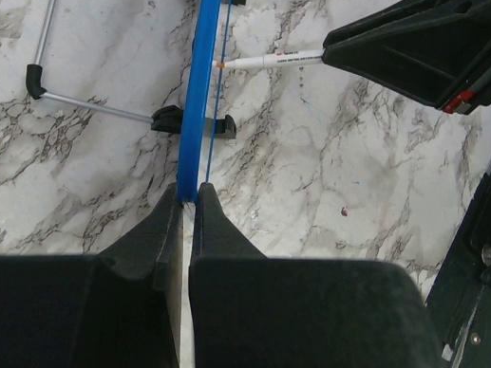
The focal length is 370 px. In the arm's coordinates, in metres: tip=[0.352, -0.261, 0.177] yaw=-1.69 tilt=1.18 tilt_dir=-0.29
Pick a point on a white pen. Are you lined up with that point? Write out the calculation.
White pen: pixel (292, 59)
Where the gripper would land if lowered vertically: (123, 219)
Error right in the picture ≈ 0.092 m
Error up in the picture ≈ 0.105 m
Picture right, in the arm's axes = (cos(yaw), sin(yaw)) = (cos(-1.69), sin(-1.69)) = (-0.119, -0.993)
Picture up, in the arm's axes = (-sin(yaw), cos(yaw)) = (0.993, -0.119)
Move = error right * picture right + error up * picture up = 0.092 * (-0.119, -0.993) + 0.105 * (0.993, -0.119) = (0.093, -0.104) m
Goal = tip + move = (0.352, -0.261) + (0.093, -0.104) = (0.445, -0.365) m
Length of the move = sqrt(0.093^2 + (-0.104)^2) = 0.140 m
Lined up (within 0.02 m)? 0.140 >= 0.02, so no
